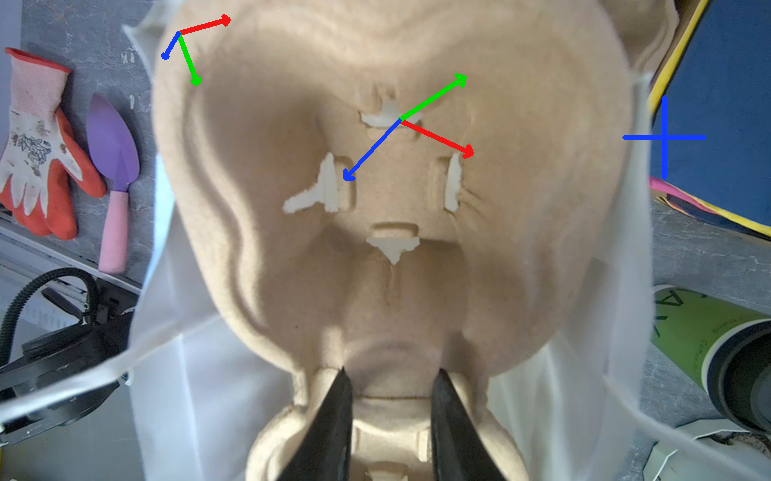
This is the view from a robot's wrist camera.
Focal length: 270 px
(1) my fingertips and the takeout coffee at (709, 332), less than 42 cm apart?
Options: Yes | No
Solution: Yes
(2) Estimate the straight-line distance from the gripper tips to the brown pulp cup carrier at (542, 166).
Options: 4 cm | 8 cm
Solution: 8 cm
